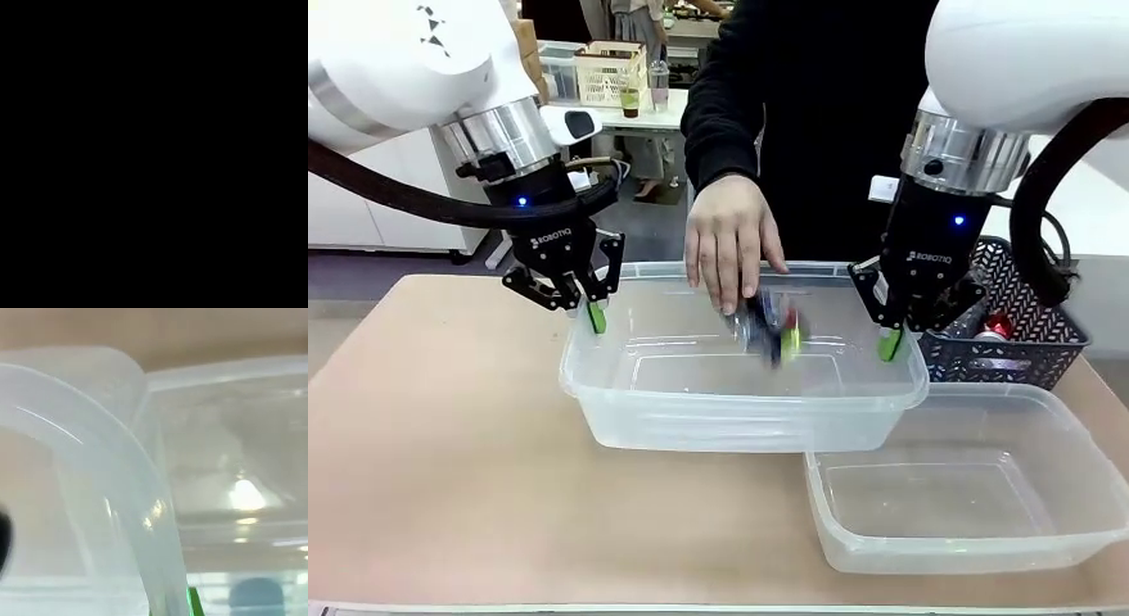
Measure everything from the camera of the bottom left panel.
Query: Give me the range from the camera to pixel (x=78, y=356).
Result: 311 millimeters
Query: i need the depth for pixel (x=233, y=563)
Result: 384 millimeters
Query: How far is pixel (x=295, y=400) located from pixel (x=220, y=423)?
Result: 60 millimeters
Query: what's the real distance pixel (x=263, y=341) to pixel (x=78, y=356)
Result: 135 millimeters
Query: Camera distance of pixel (x=220, y=423)?
Result: 326 millimeters
Query: dist pixel (x=187, y=415) to pixel (x=274, y=433)?
Result: 69 millimeters
Query: i need the depth for pixel (x=187, y=415)
Result: 326 millimeters
